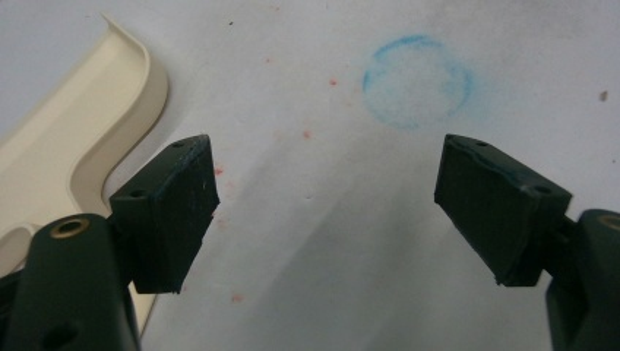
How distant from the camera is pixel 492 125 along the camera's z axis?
0.404 ft

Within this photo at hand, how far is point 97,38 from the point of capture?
9.01 inches

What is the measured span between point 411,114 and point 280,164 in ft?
0.201

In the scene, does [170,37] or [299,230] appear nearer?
[299,230]

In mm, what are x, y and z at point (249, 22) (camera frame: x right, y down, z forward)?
(-36, -90, 186)

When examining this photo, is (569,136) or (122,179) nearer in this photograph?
(569,136)

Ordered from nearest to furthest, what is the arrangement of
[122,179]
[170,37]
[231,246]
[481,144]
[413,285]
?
[481,144] → [413,285] → [231,246] → [122,179] → [170,37]

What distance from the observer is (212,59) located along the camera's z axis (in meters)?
0.184

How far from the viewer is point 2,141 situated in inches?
8.23

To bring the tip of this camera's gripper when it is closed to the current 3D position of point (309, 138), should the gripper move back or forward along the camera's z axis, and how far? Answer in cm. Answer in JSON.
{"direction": "forward", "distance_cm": 3.7}

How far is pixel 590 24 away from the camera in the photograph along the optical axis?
12.7 centimetres

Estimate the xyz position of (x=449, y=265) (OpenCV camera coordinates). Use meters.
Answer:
(0.048, 0.031, 0.110)

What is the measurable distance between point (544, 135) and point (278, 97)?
0.373 ft

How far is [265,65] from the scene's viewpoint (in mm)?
170

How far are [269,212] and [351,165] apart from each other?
40mm

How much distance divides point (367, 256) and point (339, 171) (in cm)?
3.7

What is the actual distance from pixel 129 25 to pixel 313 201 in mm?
196

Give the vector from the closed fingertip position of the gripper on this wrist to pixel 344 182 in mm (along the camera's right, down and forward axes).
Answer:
(9, 7, 25)

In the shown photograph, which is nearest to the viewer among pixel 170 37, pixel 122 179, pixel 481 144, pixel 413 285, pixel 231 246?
pixel 481 144

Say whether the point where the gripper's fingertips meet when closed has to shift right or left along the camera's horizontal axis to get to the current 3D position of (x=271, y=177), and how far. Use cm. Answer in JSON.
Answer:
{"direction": "left", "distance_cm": 2.2}

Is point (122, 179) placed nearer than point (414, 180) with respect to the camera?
No

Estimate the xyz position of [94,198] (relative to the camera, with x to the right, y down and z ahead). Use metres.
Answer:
(-0.109, 0.011, 0.160)

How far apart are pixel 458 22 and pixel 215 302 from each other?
0.163 metres

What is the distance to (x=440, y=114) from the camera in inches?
5.16

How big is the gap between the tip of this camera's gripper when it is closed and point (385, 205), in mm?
34

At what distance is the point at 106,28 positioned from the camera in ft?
0.757

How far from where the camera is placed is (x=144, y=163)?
16.9 cm
